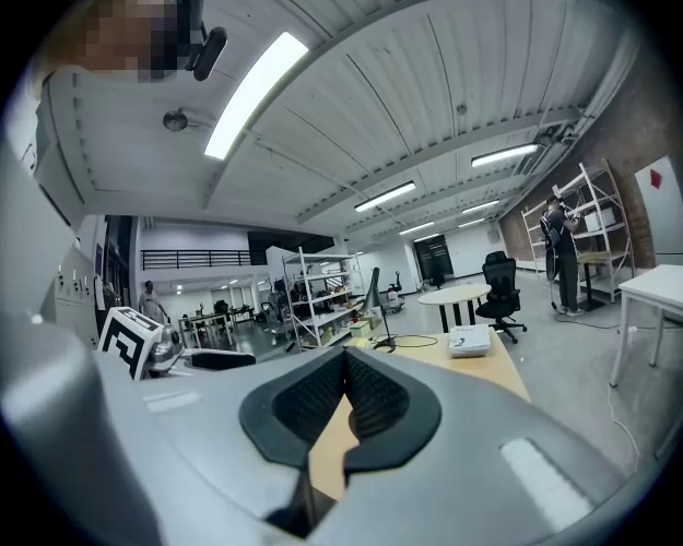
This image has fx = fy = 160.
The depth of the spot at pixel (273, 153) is 1.59 m.
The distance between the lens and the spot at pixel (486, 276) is 1.80 m.
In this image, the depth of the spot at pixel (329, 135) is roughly 1.51 m.
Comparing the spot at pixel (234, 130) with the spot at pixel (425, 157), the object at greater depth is the spot at pixel (425, 157).
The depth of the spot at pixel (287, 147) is 1.57 m.
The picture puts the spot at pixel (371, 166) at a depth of 2.19 m.
